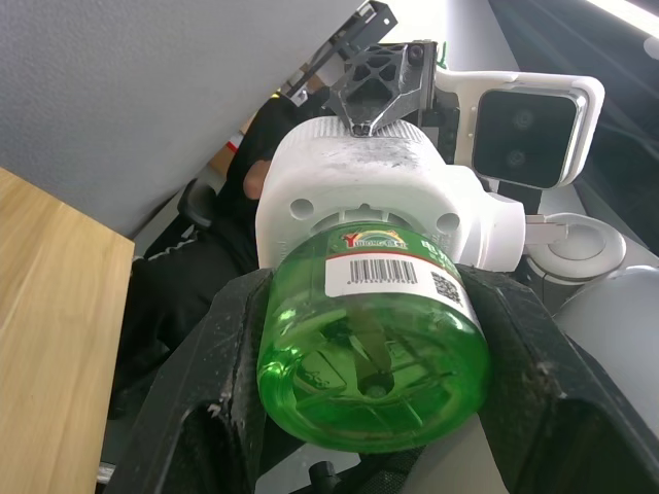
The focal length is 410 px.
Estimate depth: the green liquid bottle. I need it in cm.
The green liquid bottle sits about 7.2 centimetres away.

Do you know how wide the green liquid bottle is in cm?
About 4.0 centimetres.

